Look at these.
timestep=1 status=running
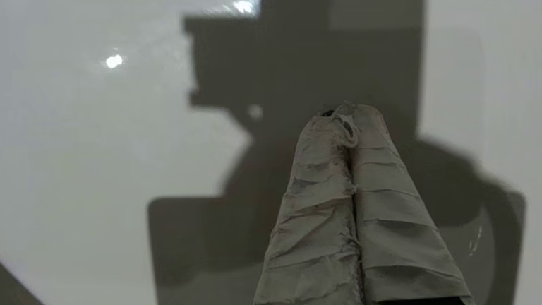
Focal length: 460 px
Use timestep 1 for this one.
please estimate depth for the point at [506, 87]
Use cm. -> About 14.6 centimetres from the camera.
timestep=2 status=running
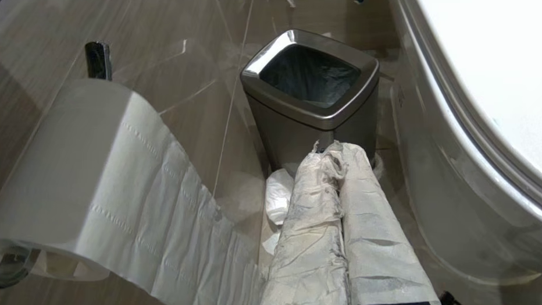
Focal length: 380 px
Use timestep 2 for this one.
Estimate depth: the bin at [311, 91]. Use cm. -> Approximately 80.1 centimetres.
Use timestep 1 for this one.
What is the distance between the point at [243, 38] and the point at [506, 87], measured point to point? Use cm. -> About 8.9 centimetres.
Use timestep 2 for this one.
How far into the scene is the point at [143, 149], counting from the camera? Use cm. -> The depth is 22.5 centimetres.
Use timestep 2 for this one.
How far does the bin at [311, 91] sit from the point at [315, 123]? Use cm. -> It comes to 19.3 centimetres.
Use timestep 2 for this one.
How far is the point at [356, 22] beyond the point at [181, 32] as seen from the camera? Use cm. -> Roughly 57.6 centimetres farther from the camera.
